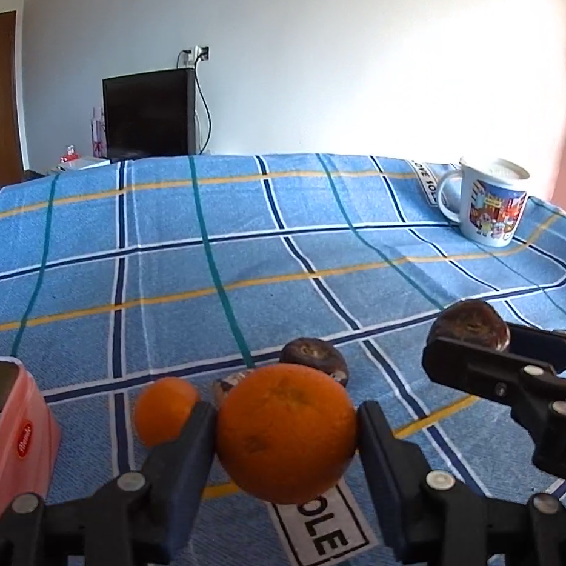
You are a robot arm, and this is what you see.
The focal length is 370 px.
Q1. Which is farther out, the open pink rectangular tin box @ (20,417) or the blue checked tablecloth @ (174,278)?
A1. the blue checked tablecloth

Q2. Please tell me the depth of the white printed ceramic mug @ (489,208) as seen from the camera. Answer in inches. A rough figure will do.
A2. 15 in

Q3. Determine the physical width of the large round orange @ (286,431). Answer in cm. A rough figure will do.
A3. 4 cm

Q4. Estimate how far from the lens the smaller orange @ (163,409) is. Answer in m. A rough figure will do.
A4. 0.15 m

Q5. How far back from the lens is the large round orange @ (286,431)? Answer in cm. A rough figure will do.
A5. 10 cm

